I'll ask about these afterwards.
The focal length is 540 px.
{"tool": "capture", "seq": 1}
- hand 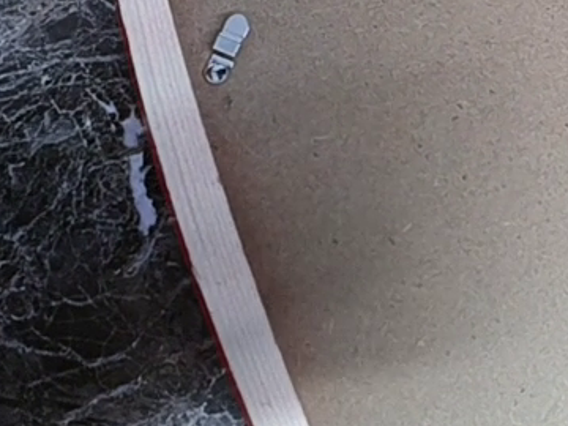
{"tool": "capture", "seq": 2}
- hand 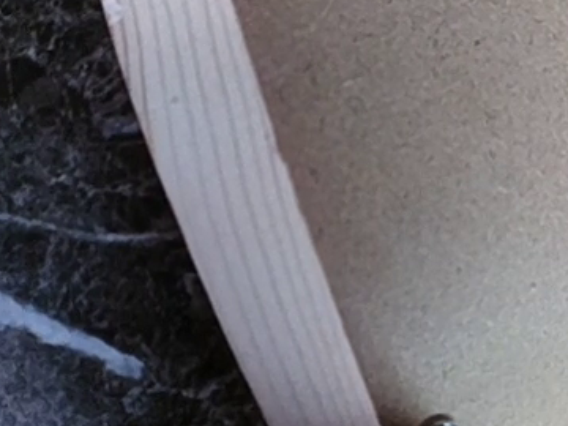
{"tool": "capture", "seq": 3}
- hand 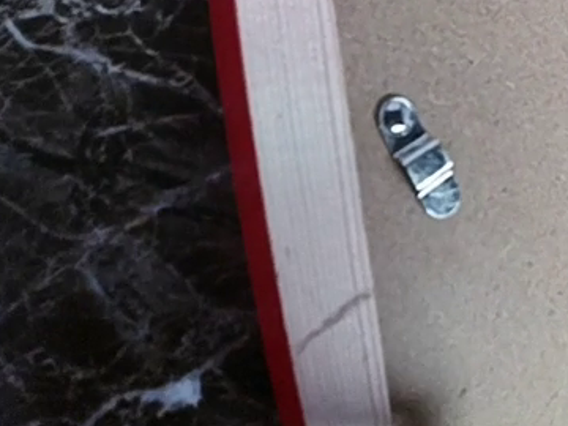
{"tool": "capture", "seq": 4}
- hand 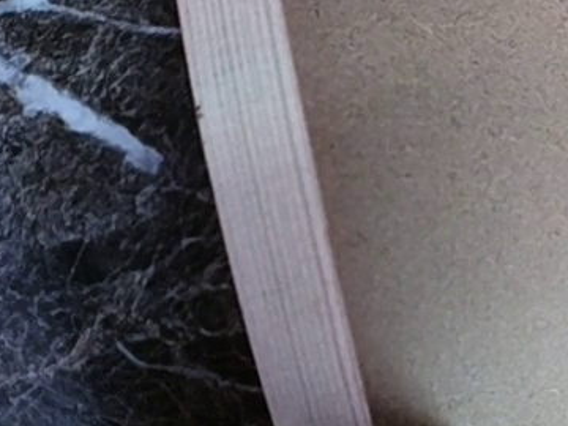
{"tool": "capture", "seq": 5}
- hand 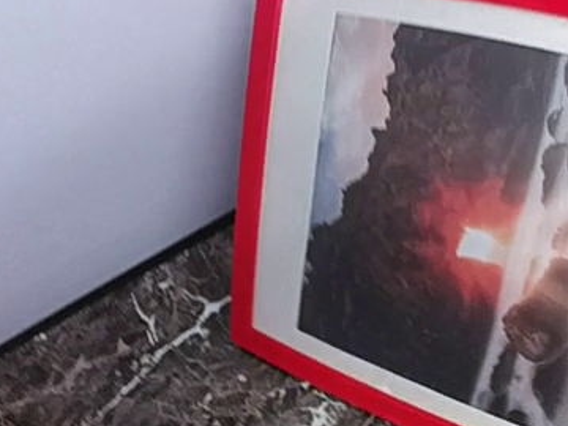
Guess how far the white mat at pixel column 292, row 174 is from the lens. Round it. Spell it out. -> sixteen inches
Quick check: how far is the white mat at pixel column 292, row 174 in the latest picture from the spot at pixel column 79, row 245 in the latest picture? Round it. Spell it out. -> eleven inches
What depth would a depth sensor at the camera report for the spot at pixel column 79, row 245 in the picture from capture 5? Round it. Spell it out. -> twenty-two inches
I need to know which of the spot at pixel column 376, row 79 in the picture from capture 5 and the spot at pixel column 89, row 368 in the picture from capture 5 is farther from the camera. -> the spot at pixel column 89, row 368 in the picture from capture 5
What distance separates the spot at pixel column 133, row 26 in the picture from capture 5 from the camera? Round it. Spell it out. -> eighteen inches
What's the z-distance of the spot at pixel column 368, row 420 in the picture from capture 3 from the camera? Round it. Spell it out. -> four inches
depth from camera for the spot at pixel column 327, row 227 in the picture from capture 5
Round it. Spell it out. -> sixteen inches
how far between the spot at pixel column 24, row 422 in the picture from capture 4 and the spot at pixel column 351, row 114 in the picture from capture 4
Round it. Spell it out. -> four inches
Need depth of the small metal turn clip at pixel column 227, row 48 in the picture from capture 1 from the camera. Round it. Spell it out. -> six inches
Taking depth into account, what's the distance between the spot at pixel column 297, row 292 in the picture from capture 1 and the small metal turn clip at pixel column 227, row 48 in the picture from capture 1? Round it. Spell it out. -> three inches
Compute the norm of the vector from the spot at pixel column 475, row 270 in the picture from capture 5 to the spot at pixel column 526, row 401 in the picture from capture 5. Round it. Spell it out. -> four inches
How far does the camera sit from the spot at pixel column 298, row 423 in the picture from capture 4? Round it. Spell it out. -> three inches
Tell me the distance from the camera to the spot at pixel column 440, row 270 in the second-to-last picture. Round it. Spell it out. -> four inches
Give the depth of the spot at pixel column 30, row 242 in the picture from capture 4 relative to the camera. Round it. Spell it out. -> four inches
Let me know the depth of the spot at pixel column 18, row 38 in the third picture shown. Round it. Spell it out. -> three inches
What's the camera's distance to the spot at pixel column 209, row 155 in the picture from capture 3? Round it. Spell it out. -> four inches
